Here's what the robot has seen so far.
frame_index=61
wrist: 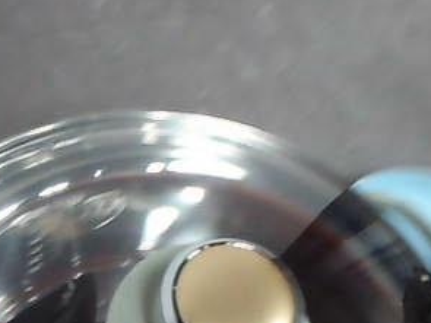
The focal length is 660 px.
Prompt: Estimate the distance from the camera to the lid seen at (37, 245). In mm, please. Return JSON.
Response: {"value_mm": 303}

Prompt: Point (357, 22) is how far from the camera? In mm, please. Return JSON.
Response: {"value_mm": 625}

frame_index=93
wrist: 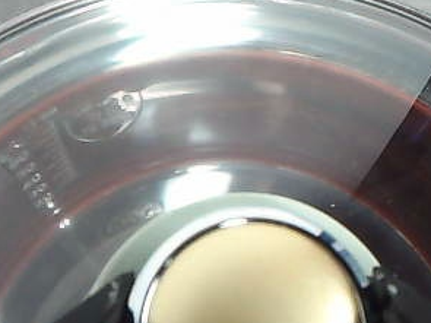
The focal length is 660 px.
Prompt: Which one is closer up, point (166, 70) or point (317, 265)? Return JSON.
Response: {"value": "point (317, 265)"}

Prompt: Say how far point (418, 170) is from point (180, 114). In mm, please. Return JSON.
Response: {"value_mm": 77}

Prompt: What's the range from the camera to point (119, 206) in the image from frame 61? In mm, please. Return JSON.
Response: {"value_mm": 316}

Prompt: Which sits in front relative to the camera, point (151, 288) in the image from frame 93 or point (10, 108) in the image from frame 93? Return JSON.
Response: {"value": "point (151, 288) in the image from frame 93"}

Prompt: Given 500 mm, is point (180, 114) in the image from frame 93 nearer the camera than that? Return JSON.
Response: {"value": true}

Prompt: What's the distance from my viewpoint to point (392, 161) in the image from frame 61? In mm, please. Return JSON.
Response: {"value_mm": 522}

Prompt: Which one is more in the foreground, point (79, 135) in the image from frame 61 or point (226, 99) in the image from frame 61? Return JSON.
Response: {"value": "point (79, 135) in the image from frame 61"}

